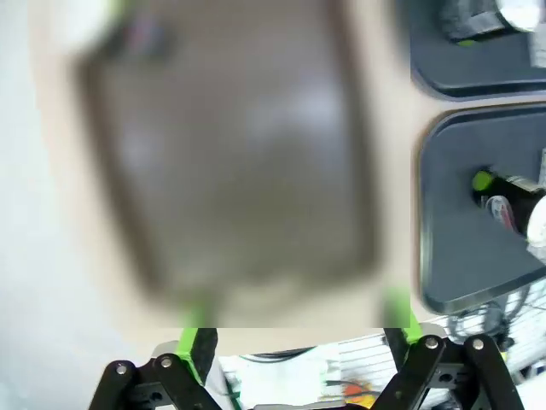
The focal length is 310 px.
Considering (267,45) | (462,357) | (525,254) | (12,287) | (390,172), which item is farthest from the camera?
(12,287)

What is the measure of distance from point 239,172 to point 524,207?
0.286 metres

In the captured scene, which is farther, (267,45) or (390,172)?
(390,172)

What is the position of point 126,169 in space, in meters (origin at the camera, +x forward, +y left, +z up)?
(0.321, 0.165, 0.045)

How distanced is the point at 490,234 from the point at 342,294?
0.706ft

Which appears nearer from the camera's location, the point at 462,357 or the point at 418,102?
the point at 462,357

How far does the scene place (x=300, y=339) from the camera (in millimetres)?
403

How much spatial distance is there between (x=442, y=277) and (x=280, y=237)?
22.2 centimetres

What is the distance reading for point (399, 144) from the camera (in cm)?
30.3

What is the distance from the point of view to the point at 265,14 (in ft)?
0.853

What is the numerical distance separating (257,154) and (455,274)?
300mm

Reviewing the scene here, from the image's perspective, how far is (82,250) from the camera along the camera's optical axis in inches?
14.45

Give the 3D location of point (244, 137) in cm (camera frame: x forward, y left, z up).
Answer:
(30.5, 2.9, 7.3)

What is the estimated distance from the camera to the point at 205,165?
0.316 meters

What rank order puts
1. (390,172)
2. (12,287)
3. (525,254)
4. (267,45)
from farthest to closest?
(12,287) > (525,254) > (390,172) > (267,45)

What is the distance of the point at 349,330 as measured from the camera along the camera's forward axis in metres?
0.396

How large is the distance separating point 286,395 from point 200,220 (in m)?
0.403

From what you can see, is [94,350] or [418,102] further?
[94,350]

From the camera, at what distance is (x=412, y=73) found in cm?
27.3

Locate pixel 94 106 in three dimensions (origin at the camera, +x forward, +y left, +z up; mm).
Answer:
(295, 201, 116)

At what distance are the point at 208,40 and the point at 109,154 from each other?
165 millimetres

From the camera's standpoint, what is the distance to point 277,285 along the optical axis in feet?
1.198

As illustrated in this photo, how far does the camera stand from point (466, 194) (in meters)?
0.317
